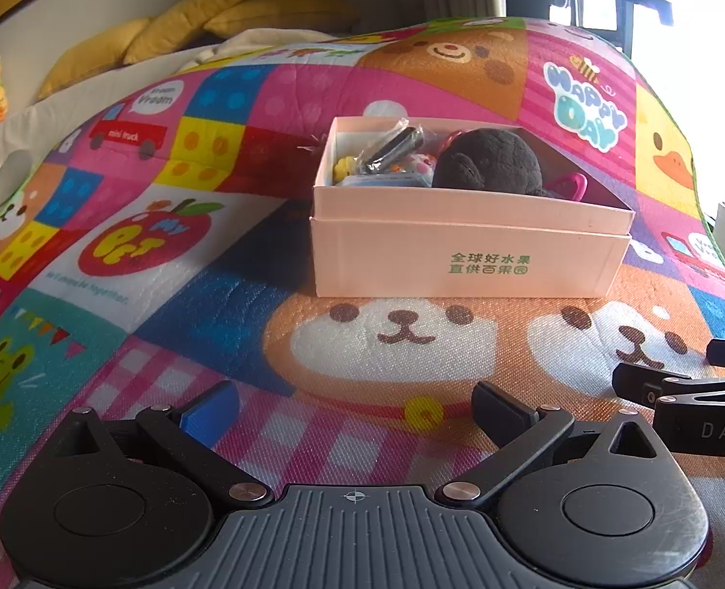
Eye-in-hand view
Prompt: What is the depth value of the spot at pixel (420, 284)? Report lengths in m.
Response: The camera is 0.201 m from the spot at pixel (420, 284).

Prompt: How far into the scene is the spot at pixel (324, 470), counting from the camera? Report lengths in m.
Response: About 0.125 m.

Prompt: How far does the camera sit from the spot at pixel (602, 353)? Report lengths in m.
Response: It's 0.174 m away.

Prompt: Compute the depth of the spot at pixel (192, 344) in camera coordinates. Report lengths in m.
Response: Around 0.174 m.

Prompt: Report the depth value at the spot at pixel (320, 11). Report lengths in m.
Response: About 0.740 m from the camera.

